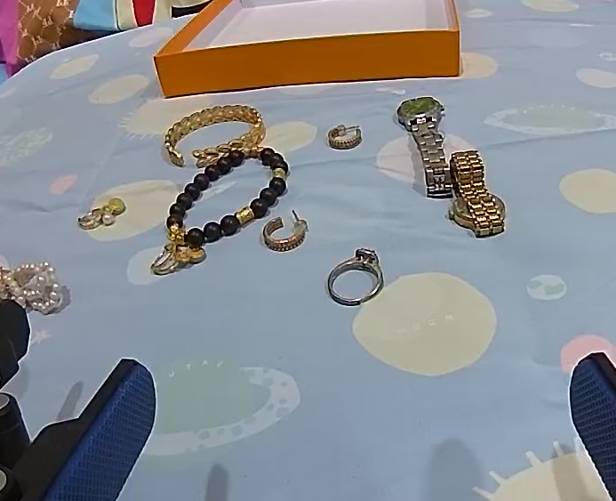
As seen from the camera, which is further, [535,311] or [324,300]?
[324,300]

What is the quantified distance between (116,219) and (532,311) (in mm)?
201

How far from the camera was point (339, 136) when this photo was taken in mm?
291

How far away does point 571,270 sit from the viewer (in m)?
0.190

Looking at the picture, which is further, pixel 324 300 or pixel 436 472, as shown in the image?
pixel 324 300

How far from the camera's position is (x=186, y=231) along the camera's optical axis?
0.813 ft

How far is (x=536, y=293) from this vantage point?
0.185m

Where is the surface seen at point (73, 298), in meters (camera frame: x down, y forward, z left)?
(0.022, 0.230, 0.105)

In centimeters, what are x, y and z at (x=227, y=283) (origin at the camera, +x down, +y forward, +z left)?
(1.3, 21.9, 3.2)

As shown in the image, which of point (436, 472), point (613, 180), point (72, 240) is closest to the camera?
point (436, 472)

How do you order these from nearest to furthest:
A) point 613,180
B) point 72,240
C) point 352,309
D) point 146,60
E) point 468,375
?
point 468,375, point 352,309, point 613,180, point 72,240, point 146,60

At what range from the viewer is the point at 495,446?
0.145 metres

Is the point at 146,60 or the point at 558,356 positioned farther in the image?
the point at 146,60

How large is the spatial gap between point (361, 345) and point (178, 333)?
0.069 metres

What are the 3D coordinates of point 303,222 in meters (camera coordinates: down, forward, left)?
(-0.012, 0.234, 0.002)

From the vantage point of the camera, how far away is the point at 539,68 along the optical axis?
0.323 m

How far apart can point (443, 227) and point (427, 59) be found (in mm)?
151

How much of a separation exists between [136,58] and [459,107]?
304 mm

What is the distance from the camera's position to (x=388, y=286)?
20.2cm

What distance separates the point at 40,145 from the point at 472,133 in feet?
0.956

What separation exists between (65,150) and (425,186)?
0.794ft

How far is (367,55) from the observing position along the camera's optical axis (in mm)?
331

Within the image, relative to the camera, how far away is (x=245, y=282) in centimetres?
21.8
